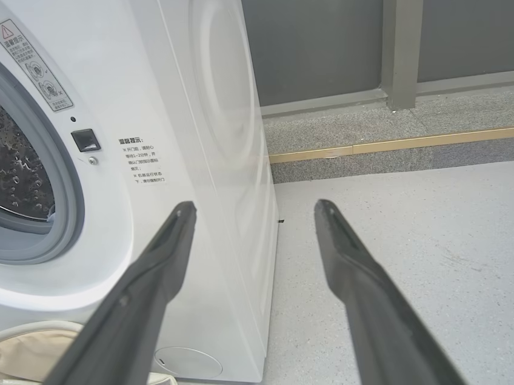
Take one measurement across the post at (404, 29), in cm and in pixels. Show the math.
True size: about 11.8 cm
Endpoints: (383, 29), (421, 29)
Size in the image = 421 - 383 = 38 px
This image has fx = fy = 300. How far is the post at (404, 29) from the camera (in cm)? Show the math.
Depth = focal length * true size / size in the image = 300 * 11.8 / 38 = 93.2 cm
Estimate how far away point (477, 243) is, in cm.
66.6
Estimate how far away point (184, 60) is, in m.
0.284
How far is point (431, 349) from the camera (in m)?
0.058
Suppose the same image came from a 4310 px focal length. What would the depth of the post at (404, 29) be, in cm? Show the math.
Depth = focal length * true size / size in the image = 4310 * 11.8 / 38 = 1338.4 cm
